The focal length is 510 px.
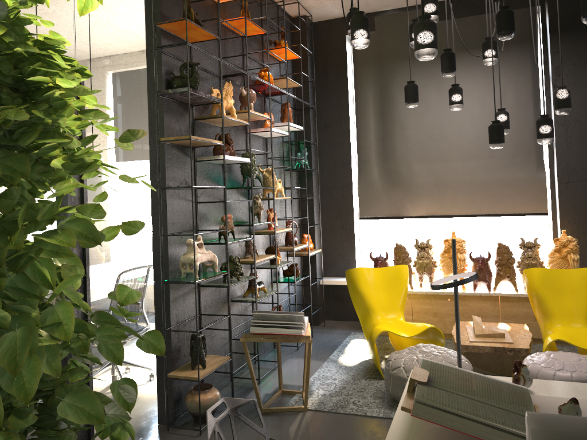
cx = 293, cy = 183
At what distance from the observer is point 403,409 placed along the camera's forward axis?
63.4 inches

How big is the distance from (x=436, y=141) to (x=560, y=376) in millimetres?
3302

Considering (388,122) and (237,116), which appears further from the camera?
(388,122)

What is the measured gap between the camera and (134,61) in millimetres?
3539

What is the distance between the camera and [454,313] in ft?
18.0

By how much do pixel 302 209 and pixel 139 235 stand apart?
10.4 ft

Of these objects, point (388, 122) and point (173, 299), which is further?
point (388, 122)

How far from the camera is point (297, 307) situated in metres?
6.19

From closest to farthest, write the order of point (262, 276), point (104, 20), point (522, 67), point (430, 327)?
1. point (104, 20)
2. point (430, 327)
3. point (262, 276)
4. point (522, 67)

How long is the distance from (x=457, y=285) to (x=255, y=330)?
2.16m

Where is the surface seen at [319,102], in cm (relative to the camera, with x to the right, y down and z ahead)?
(34, -107, 670)

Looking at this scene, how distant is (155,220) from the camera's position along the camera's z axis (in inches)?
145

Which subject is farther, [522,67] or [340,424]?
[522,67]

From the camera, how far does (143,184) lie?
356cm

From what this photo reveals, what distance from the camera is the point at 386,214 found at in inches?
251

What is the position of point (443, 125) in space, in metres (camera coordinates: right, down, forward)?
(1.82, -0.70, 6.15)

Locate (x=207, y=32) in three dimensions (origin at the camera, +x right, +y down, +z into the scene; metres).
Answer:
(-0.65, -1.15, 3.87)

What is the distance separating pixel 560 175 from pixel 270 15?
3666mm

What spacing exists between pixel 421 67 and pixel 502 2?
1163mm

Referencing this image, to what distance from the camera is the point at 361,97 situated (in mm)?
6507

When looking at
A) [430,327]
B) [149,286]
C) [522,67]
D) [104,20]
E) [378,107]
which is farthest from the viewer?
[378,107]

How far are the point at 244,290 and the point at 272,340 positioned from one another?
112 cm

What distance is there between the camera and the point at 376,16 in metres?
6.44
